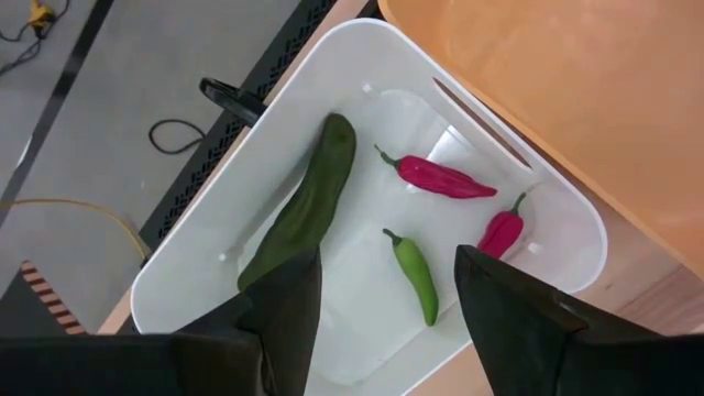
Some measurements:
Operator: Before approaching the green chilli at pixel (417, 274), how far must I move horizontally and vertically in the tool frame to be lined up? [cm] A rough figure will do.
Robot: Right: 3 centimeters and down: 6 centimeters
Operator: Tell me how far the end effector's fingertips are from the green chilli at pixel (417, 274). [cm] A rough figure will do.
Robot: About 11 centimeters
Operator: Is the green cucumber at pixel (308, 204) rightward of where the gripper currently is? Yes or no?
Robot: No
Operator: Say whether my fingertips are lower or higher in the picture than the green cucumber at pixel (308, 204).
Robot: Lower
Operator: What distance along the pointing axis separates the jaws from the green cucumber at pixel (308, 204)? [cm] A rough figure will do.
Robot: About 9 centimeters
